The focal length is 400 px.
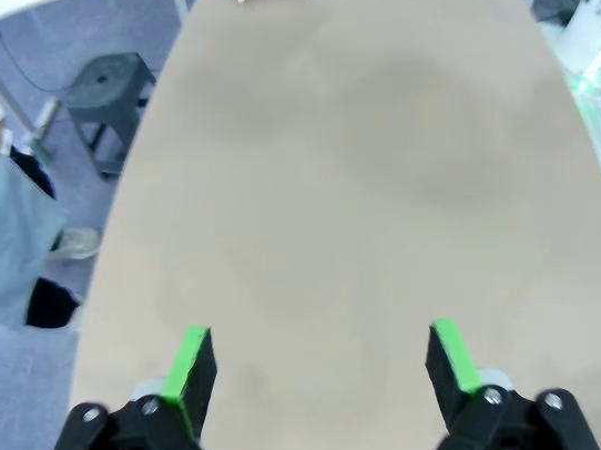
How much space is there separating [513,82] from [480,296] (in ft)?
1.064

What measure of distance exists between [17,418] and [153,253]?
53.52 inches

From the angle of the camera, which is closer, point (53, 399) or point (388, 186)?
point (388, 186)

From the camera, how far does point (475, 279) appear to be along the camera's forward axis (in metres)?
0.362

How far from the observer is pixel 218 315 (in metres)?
0.362

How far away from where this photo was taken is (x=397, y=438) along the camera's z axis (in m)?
0.301

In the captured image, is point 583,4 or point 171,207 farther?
point 583,4

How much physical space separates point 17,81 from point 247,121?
2432 millimetres

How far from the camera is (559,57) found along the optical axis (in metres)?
0.688

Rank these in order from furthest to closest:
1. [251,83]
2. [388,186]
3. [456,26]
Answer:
[456,26] → [251,83] → [388,186]

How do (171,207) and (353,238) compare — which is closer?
(353,238)

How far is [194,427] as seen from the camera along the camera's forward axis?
105 mm

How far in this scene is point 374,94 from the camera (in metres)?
0.477

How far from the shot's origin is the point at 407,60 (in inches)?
19.90

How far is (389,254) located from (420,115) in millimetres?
188

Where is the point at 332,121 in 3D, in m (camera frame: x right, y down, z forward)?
(0.036, -0.121, 0.458)

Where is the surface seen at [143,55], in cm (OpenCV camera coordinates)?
(-84.8, -90.0, 191.3)

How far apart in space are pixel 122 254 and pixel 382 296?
10.56 inches

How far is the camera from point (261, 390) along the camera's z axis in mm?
328

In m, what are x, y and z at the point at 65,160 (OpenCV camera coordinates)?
(-1.097, -0.300, 1.642)

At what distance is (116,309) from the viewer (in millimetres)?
369

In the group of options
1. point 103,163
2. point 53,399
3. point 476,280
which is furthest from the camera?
point 103,163

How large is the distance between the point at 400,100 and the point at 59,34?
2690 mm
